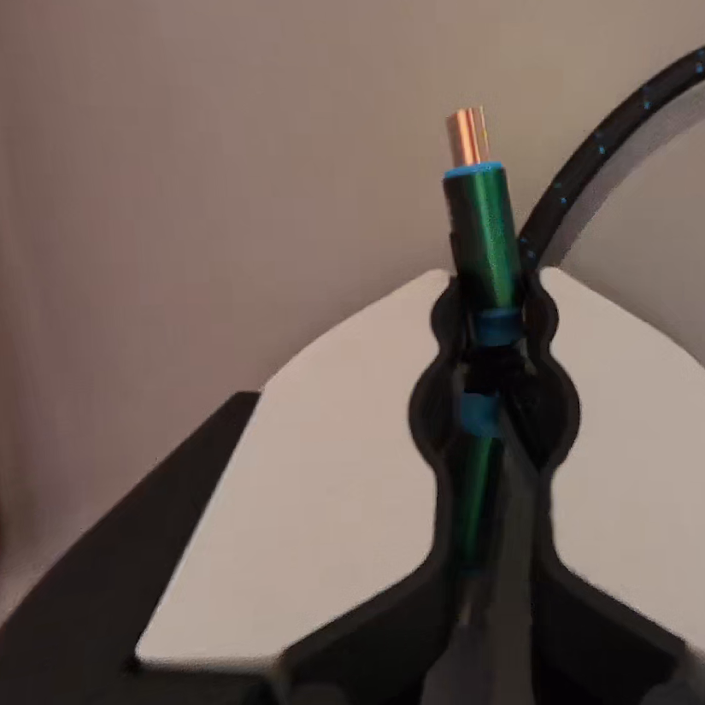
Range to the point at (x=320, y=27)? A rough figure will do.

7 in or so.

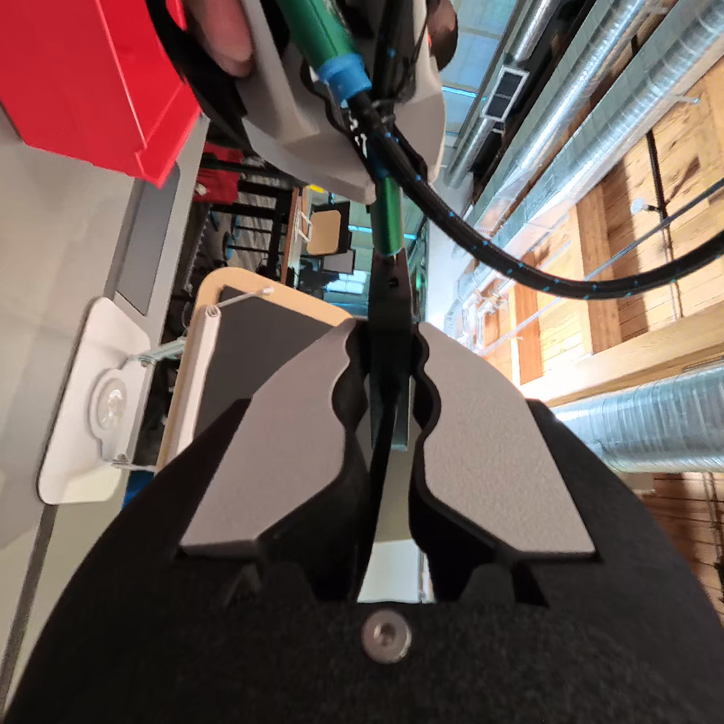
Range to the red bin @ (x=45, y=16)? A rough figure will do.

10 in or so.

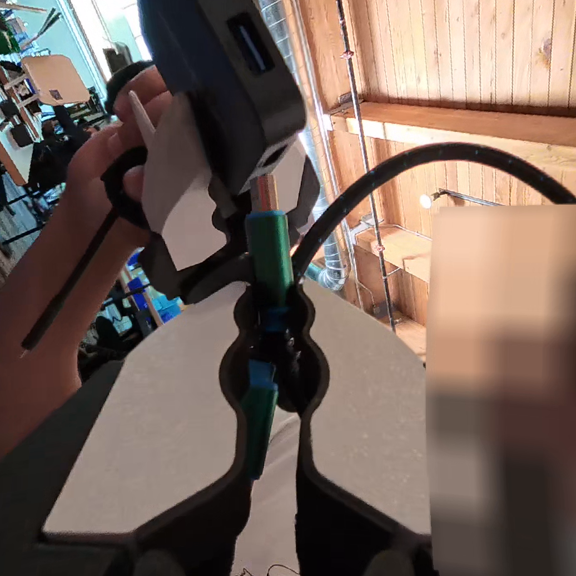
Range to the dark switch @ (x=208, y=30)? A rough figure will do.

4 in or so.

